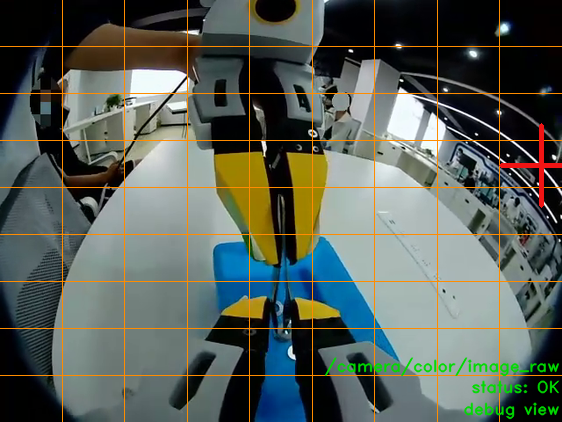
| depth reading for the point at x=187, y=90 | 313 cm |
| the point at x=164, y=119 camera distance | 335 cm |
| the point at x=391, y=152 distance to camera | 269 cm |
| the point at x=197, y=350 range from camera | 5 cm |
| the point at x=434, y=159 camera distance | 365 cm |
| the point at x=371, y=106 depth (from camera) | 323 cm |
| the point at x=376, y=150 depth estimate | 341 cm |
